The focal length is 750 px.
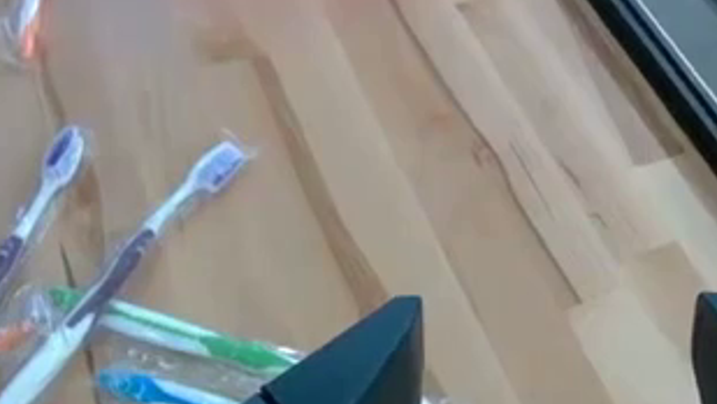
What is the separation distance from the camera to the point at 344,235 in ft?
1.33

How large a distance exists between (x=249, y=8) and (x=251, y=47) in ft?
0.12

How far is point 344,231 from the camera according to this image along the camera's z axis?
408mm

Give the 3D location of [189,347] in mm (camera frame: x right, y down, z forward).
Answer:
(-75, 66, 363)

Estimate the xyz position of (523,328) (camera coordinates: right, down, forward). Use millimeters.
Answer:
(84, 65, 379)

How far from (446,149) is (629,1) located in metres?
0.19

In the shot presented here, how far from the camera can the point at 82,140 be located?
43.3cm

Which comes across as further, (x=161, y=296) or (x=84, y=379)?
(x=161, y=296)

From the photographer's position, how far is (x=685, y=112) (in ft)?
1.50

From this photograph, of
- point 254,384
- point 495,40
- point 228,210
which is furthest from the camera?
point 495,40

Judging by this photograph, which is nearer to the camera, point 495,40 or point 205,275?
point 205,275

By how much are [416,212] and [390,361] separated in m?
0.34

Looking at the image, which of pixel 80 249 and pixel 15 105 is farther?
pixel 15 105

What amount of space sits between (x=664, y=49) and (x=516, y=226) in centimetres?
17.8

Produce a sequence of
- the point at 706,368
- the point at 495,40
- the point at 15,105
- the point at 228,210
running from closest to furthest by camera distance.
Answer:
the point at 706,368 < the point at 228,210 < the point at 15,105 < the point at 495,40

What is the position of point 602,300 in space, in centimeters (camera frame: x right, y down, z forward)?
(13.0, 5.3, 38.9)

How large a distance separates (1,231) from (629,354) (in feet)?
1.03

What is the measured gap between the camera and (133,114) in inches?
17.51

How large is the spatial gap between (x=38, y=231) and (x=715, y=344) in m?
0.37

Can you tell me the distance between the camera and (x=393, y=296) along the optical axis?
38.7 cm

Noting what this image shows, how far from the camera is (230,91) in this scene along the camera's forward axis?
1.505ft

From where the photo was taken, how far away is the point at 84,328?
0.36 m

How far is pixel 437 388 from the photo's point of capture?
360 millimetres
